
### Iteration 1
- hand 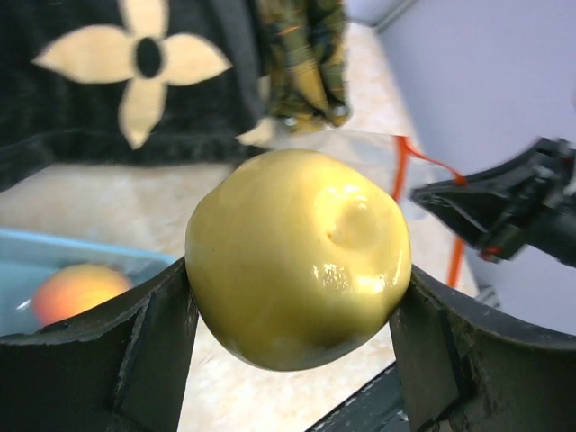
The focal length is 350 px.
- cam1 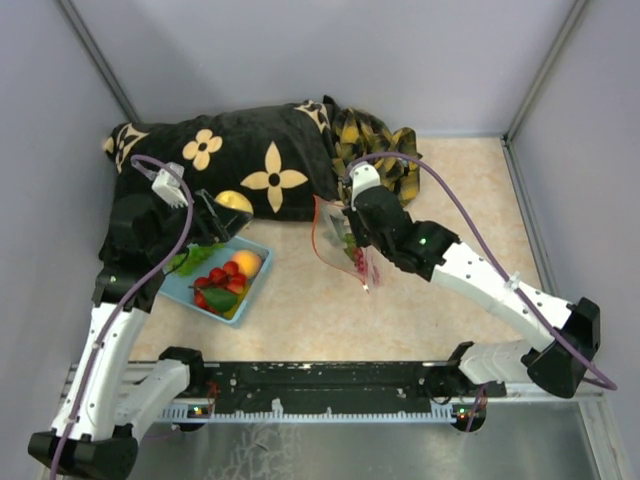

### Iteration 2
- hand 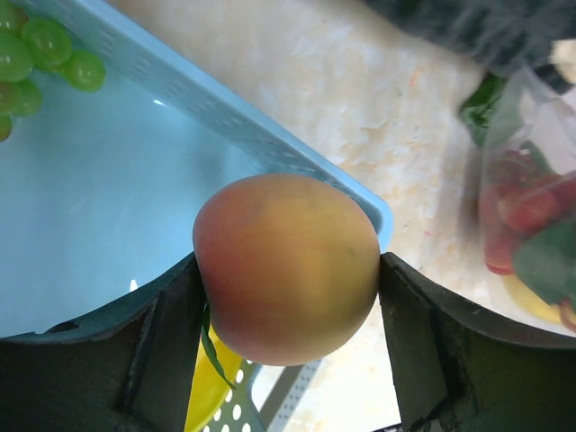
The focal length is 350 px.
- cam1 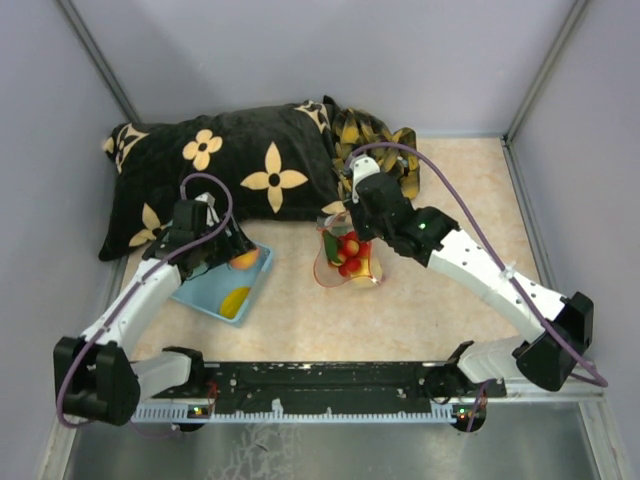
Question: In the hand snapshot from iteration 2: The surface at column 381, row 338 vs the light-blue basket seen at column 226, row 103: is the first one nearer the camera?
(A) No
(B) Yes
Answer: A

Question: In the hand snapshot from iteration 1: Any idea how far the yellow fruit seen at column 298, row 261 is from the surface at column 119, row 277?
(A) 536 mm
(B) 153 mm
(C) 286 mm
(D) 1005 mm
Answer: C

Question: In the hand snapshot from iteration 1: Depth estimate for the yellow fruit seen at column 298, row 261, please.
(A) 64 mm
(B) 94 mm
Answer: B

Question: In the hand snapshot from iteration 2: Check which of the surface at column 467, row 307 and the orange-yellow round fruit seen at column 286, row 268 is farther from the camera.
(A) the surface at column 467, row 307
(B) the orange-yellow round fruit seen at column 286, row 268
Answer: B

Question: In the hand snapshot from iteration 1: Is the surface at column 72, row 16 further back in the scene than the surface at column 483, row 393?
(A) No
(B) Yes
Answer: B

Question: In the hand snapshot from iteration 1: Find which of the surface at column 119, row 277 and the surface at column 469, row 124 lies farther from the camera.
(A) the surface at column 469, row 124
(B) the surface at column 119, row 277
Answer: A

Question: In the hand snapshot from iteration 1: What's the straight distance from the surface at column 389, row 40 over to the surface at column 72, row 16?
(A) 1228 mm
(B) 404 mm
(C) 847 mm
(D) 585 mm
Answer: C

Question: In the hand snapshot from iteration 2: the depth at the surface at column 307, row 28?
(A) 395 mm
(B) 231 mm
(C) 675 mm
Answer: B

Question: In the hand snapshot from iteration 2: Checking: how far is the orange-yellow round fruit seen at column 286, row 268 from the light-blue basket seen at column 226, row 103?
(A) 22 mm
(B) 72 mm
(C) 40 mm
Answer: B

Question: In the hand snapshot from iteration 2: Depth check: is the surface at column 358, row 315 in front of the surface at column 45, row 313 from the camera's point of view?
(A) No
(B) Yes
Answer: B

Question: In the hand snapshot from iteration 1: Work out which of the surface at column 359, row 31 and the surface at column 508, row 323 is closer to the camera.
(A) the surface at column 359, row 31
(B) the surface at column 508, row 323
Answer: B

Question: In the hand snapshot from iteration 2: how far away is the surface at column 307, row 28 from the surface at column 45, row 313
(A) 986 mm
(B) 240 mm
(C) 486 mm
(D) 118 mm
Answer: B

